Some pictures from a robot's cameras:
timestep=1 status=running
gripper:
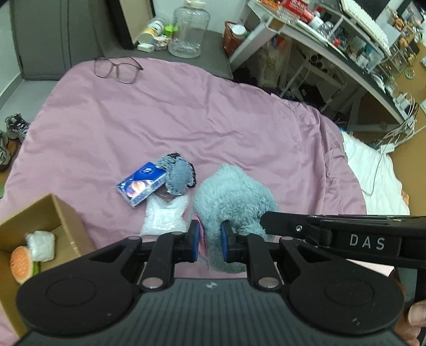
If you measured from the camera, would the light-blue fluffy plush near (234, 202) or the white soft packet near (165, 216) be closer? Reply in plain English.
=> It's the light-blue fluffy plush.
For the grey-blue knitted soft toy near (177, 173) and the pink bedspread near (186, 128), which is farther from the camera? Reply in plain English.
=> The pink bedspread is the farther one.
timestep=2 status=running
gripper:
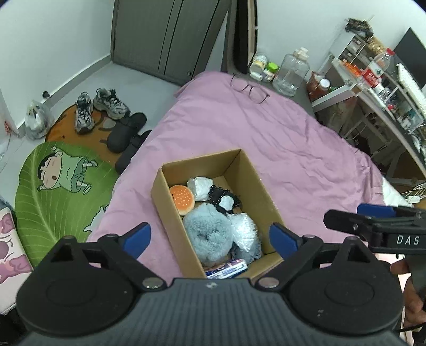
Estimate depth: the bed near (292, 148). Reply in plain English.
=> The depth is 54.5 cm.
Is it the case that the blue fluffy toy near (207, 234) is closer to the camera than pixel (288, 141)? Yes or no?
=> Yes
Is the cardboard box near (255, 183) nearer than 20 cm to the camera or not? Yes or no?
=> No
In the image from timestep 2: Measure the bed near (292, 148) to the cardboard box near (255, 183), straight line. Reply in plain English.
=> Roughly 27.8 cm in a straight line.
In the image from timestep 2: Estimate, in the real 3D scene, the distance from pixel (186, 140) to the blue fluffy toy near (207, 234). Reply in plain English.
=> They're about 23.2 cm apart.
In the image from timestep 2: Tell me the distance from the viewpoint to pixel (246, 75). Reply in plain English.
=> 77.5 cm from the camera.
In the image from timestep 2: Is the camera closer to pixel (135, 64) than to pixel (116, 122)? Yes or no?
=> No
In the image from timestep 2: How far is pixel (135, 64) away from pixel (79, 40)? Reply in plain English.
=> Close to 50.7 cm.
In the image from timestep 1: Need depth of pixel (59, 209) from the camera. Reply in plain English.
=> Roughly 17.6 cm.
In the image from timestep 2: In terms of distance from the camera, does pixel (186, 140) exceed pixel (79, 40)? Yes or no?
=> No
